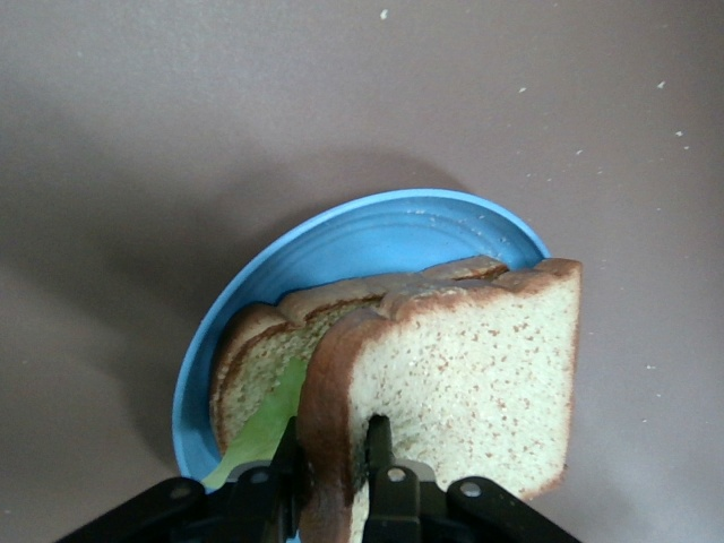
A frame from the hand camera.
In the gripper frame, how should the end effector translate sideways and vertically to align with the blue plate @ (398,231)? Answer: Right by 25 mm, then up by 79 mm
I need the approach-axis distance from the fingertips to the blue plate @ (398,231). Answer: Roughly 42 mm
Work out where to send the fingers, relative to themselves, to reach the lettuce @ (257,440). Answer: Left by 30 mm, then up by 2 mm, then back by 3 mm
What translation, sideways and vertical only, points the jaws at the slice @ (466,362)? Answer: Right by 49 mm, then up by 29 mm
